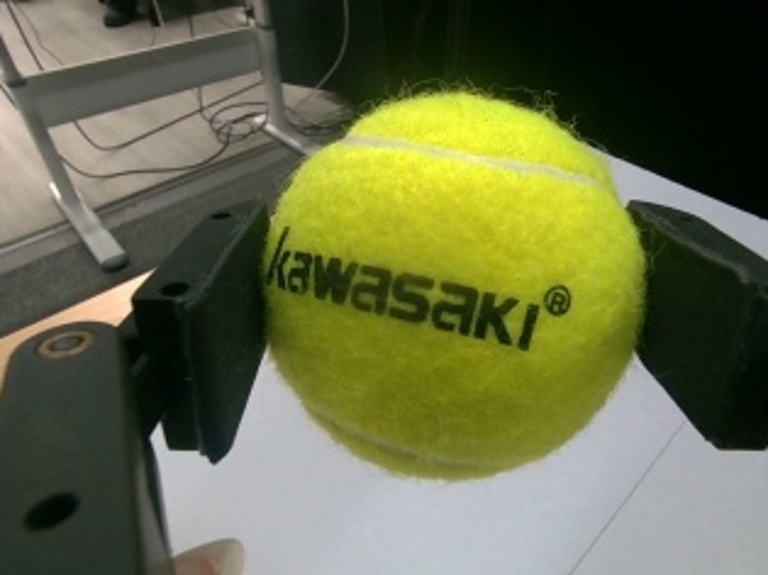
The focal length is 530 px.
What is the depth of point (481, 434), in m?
0.091
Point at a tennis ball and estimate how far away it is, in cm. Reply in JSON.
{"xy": [457, 264], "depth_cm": 8.3}
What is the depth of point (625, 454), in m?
0.322
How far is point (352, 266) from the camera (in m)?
0.087
